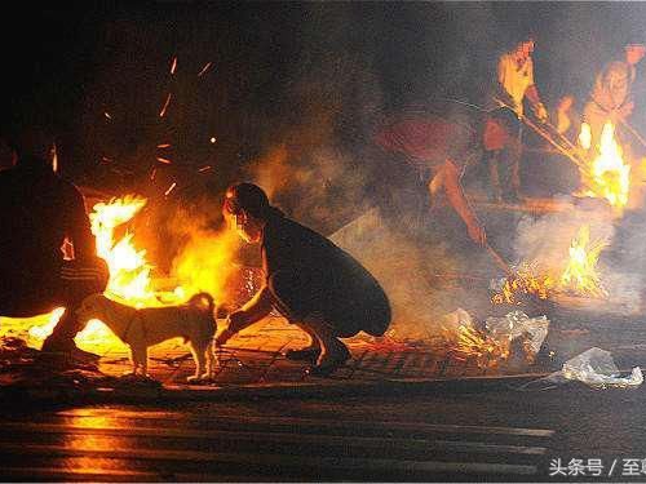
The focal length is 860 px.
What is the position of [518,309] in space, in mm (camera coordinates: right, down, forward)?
(2867, 984, 12501)

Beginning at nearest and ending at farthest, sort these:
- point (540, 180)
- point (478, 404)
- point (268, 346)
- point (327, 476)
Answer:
1. point (327, 476)
2. point (478, 404)
3. point (268, 346)
4. point (540, 180)

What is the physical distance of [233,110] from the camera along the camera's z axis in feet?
40.0

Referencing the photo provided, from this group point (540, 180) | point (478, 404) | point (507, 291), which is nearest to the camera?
point (478, 404)

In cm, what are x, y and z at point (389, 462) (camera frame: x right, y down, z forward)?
(57, 191, 739)

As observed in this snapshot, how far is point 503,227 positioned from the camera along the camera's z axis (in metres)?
13.2

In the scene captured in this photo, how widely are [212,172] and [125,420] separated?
4994 millimetres

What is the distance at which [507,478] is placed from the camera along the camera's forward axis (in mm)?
7155

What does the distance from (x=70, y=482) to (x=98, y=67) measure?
681 centimetres

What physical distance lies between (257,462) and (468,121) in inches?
289

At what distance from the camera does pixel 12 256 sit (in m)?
9.70

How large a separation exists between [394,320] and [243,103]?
12.3 feet

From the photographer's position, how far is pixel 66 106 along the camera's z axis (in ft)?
38.6

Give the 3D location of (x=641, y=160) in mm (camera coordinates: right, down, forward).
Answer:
(5960, -1523, 15934)

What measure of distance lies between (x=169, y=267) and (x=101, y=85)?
2690 mm

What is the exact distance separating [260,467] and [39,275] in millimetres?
4015

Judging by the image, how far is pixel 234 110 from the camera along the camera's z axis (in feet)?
40.0

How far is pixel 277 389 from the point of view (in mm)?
8986

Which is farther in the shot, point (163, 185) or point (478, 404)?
point (163, 185)

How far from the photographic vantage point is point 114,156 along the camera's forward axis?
12.0 metres

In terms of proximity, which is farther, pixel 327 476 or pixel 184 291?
pixel 184 291

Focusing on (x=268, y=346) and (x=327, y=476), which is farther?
(x=268, y=346)

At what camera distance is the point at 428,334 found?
11.5m
